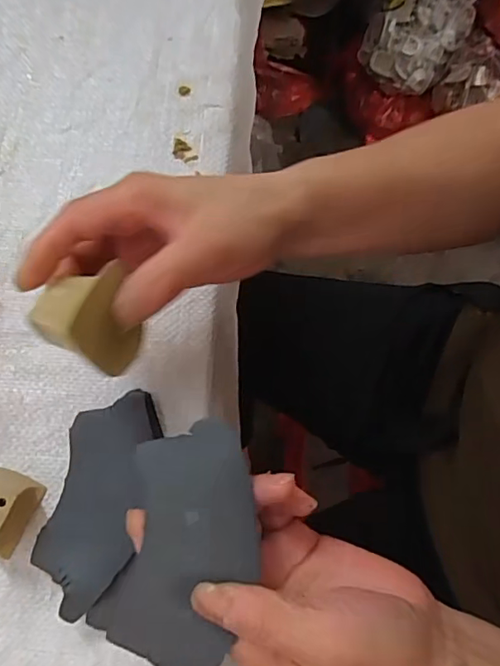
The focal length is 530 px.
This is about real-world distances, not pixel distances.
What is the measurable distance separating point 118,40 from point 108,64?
2.3 centimetres

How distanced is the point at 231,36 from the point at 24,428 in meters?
0.33

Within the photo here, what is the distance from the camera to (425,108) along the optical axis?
123.9cm

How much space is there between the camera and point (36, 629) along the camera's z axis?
0.903 feet

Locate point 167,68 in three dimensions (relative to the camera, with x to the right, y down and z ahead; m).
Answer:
(-0.063, -0.196, 0.411)

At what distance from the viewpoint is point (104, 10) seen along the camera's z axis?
424 mm

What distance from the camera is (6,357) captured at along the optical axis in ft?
1.07

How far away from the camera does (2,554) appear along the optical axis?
0.940 ft

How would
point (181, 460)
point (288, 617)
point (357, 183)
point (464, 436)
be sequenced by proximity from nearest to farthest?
point (288, 617) < point (181, 460) < point (357, 183) < point (464, 436)

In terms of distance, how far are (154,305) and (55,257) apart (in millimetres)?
51

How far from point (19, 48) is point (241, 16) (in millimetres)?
173

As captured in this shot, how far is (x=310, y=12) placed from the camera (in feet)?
4.05

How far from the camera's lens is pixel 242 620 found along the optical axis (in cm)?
19.2

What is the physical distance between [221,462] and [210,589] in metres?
0.06

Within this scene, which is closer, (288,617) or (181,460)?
(288,617)

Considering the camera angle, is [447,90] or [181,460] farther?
[447,90]

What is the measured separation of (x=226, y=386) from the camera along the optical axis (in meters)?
0.34

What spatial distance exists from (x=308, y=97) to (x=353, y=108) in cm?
10.7

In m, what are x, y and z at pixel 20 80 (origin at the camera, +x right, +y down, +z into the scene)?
(-0.171, -0.184, 0.399)

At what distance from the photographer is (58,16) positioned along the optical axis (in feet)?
1.39

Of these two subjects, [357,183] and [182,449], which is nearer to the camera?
[182,449]

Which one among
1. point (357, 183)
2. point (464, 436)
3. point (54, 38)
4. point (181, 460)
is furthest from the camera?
point (54, 38)

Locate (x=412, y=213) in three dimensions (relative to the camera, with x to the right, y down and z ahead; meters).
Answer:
(0.092, -0.067, 0.313)
